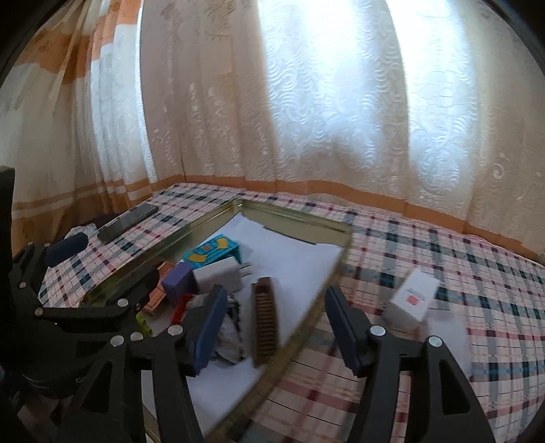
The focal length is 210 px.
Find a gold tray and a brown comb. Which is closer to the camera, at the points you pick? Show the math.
Gold tray: at (336, 232), depth ≈ 25.9 cm
Brown comb: at (266, 323), depth ≈ 17.6 cm
Compare the depths: 17.6 < 25.9
Closer: brown comb
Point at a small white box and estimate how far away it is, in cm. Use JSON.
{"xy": [413, 294], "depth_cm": 17.9}
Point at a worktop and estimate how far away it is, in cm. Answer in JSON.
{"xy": [442, 258], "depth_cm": 25.5}
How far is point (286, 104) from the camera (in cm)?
33.9
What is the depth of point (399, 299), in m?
0.18
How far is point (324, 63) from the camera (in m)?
0.29
